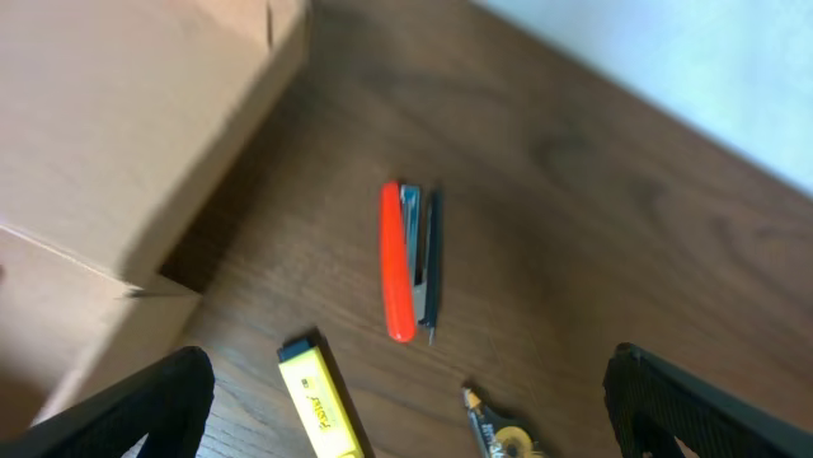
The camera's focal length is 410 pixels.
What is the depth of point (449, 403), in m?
0.28
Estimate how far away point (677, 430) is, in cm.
6.9
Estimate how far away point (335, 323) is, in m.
0.27
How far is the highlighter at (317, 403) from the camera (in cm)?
23.8
